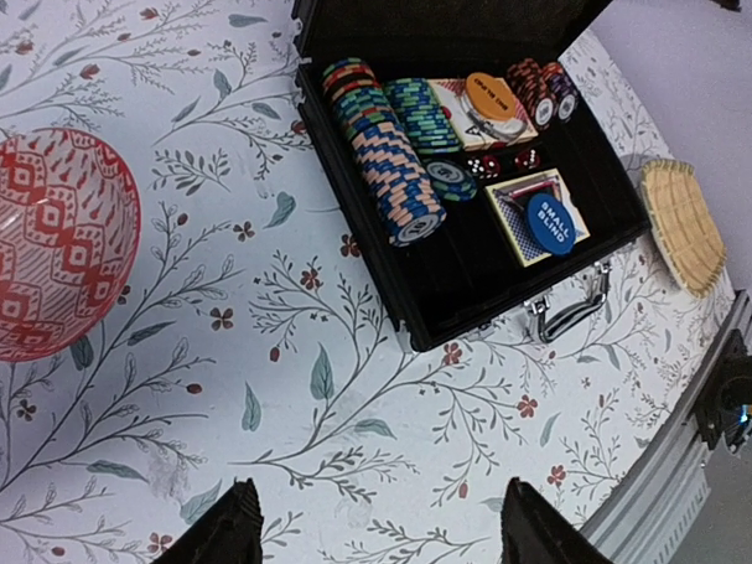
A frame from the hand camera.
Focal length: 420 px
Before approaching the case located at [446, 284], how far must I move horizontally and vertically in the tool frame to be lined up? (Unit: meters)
Right by 0.042 m, down by 0.026 m.
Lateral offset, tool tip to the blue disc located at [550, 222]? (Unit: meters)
Right by 0.123 m.
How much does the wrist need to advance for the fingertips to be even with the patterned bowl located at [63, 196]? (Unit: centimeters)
Approximately 12.9 cm.
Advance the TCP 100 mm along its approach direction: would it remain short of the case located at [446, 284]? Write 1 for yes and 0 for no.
1
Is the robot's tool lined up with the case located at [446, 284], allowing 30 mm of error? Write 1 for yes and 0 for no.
0
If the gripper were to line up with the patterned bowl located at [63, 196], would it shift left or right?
Left.
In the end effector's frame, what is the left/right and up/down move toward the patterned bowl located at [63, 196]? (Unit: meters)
Left by 0.179 m, up by 0.054 m.
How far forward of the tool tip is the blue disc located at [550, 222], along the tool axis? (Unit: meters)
Approximately 0.220 m.
